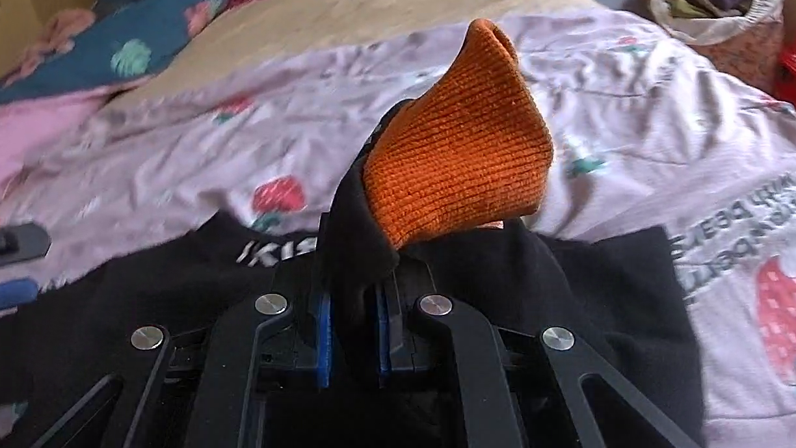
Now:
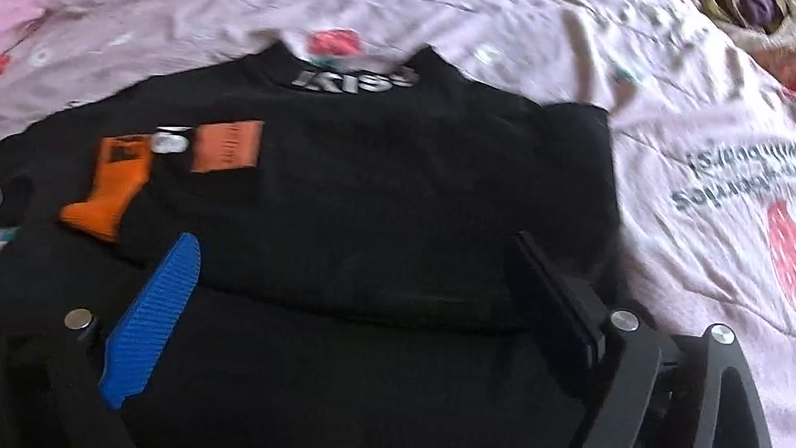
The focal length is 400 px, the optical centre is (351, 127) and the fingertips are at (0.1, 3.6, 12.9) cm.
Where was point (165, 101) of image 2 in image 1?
[131, 286]
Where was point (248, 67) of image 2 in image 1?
[198, 246]
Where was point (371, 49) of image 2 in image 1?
[312, 199]
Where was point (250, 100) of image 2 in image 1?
[205, 281]
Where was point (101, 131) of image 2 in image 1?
[81, 320]
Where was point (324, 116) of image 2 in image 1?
[274, 290]
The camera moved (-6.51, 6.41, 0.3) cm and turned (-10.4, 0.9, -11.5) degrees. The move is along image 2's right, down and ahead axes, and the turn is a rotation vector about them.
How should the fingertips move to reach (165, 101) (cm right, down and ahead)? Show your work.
Same point in image 1: (131, 286)
Lens distortion: too large to triangulate
Depth by eye ≈ 30.1 cm
Right of the camera ≈ -15.2 cm
Down from the camera ≈ -2.1 cm
Offset = (right, down, depth) - fingertips = (-15.2, -2.1, 30.1) - (0.1, 3.6, 12.9) = (-15.3, -5.7, 17.2) cm
If I closed now, would that point be between the fingertips? no
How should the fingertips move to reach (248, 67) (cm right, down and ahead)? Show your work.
Same point in image 1: (198, 246)
Lens distortion: too large to triangulate
Depth by eye ≈ 32.3 cm
Right of the camera ≈ -8.5 cm
Down from the camera ≈ -5.0 cm
Offset = (right, down, depth) - fingertips = (-8.5, -5.0, 32.3) - (0.1, 3.6, 12.9) = (-8.6, -8.6, 19.4) cm
If I closed now, would that point be between the fingertips? no
